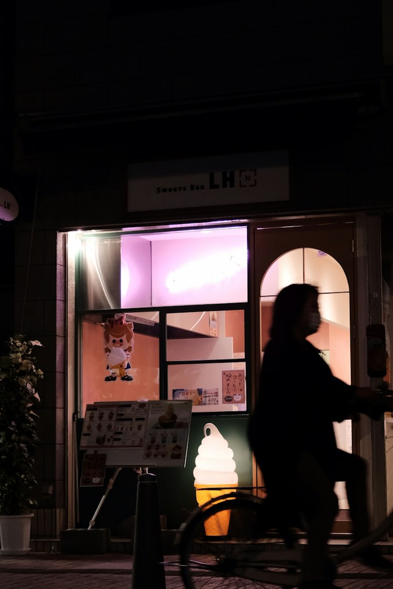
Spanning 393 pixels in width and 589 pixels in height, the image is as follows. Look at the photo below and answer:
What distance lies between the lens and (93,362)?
11903mm

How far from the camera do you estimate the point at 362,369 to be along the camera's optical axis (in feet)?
34.9

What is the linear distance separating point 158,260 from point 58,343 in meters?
1.51

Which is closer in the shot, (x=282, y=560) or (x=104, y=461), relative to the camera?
(x=282, y=560)

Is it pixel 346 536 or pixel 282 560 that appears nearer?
pixel 282 560

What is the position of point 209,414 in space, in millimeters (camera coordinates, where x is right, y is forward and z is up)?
(138, 11257, -1333)

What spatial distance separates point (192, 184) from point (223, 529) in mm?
6088

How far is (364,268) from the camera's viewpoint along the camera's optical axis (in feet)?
35.4

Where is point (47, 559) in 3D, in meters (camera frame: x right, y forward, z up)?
(-1.52, 10.37, -2.71)

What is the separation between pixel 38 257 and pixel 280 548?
272 inches

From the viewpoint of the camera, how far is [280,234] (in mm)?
11234

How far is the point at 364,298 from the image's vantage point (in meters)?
10.7

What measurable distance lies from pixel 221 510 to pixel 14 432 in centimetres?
550

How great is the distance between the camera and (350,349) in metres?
10.9

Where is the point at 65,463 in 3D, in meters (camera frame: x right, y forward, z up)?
(-1.49, 11.60, -1.92)

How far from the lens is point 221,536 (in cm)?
591

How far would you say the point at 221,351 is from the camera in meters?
11.4

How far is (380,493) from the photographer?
10.5 metres

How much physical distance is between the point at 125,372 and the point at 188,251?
1.57 meters

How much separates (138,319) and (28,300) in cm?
128
